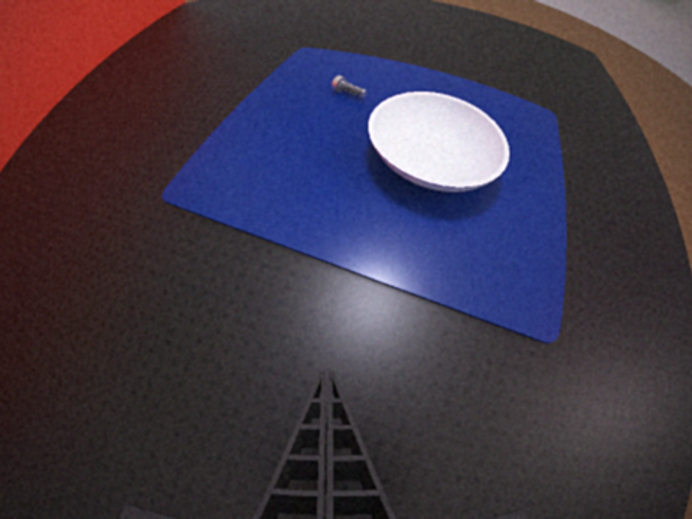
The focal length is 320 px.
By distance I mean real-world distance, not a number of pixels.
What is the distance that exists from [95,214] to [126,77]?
28.2cm

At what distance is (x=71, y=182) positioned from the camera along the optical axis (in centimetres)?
24.1

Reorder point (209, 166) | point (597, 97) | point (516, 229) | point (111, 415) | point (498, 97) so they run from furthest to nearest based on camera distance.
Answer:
point (597, 97) > point (498, 97) > point (209, 166) > point (516, 229) > point (111, 415)

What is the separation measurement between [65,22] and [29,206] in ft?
1.210

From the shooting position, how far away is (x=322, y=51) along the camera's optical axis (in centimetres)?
31.8

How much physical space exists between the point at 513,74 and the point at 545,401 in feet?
1.162

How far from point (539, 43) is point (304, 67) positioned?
39.1 cm

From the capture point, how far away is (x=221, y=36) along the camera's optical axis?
14.56 inches

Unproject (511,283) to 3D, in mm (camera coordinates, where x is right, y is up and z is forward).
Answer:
(103, -15, 183)

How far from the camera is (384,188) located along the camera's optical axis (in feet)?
0.711

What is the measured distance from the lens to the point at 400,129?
0.774 ft

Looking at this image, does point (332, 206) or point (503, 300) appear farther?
point (332, 206)

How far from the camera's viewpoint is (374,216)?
206 millimetres

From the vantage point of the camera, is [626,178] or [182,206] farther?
[626,178]

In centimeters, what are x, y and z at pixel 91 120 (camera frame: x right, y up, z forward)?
(-32.5, 18.2, 29.4)

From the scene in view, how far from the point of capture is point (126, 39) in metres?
0.428

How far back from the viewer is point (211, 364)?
0.165 meters
